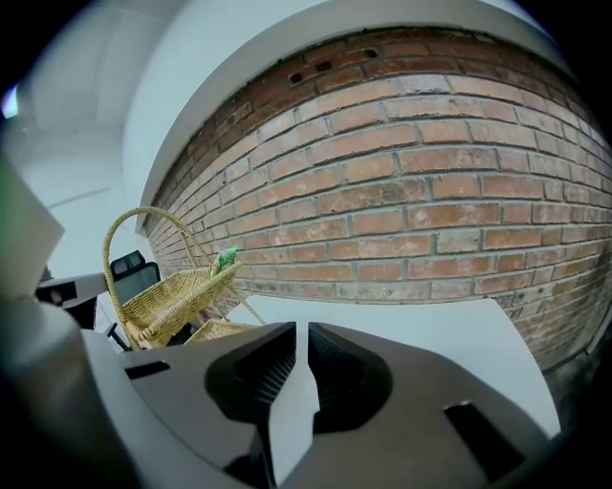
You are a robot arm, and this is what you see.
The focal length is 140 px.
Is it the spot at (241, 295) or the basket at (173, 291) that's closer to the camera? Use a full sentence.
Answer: Between the spot at (241, 295) and the basket at (173, 291), the one that comes first in depth is the basket at (173, 291).
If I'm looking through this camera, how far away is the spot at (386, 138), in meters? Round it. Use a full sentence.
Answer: In this image, the depth of the spot at (386, 138) is roughly 0.22 m.
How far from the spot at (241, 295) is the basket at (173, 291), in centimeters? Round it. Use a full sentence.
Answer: Taking depth into account, the basket at (173, 291) and the spot at (241, 295) are 40 cm apart.
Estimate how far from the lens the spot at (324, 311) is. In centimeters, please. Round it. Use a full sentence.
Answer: Looking through the camera, the spot at (324, 311) is about 38 cm away.
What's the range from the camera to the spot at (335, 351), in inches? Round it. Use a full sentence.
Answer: Relative to the camera, the spot at (335, 351) sits at a depth of 3 in.
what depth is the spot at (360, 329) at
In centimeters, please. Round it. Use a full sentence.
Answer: The spot at (360, 329) appears at a camera distance of 30 cm.
